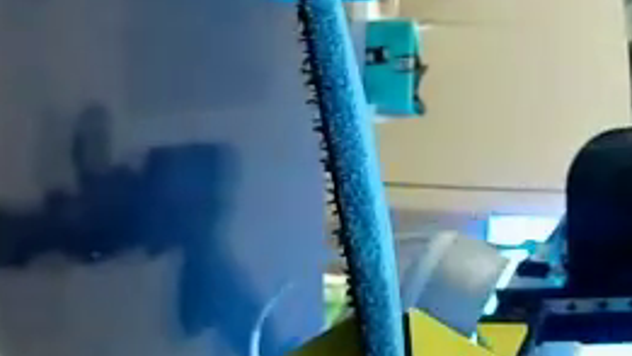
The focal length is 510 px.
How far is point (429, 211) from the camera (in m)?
2.354
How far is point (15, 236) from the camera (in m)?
0.244
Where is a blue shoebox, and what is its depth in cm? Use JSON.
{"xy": [391, 66], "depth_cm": 174.3}
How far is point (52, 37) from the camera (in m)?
0.276
